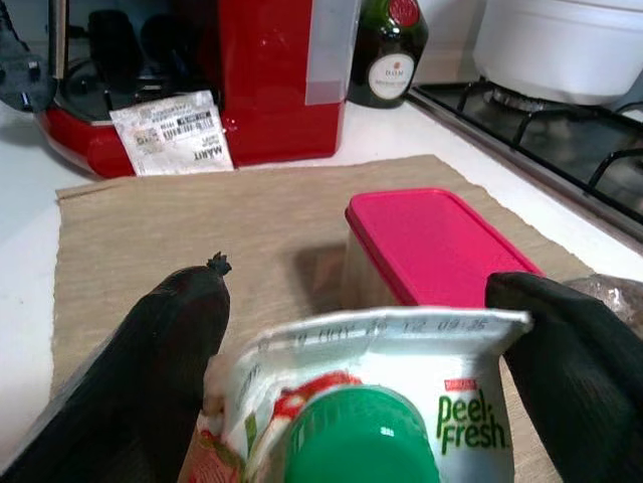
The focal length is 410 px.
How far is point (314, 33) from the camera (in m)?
0.299
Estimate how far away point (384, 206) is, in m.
0.196
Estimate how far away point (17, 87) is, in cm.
27.3
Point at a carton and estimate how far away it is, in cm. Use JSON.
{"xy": [373, 403], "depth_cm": 6.8}
